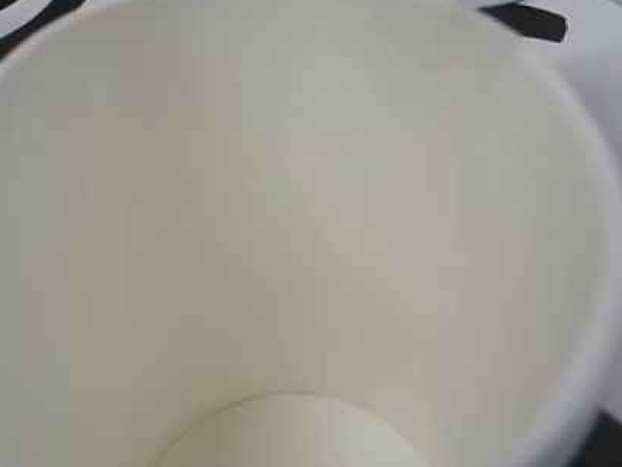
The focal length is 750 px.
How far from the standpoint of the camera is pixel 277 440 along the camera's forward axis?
18.8 centimetres

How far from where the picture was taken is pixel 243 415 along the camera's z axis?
0.19m

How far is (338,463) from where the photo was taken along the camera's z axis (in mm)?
184

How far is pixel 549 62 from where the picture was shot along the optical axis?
37.2cm

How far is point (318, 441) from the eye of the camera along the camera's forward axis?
0.616ft

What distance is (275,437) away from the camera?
0.19 meters

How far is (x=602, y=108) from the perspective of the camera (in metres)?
0.34

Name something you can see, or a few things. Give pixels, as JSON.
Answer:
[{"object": "cup", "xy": [261, 214]}]
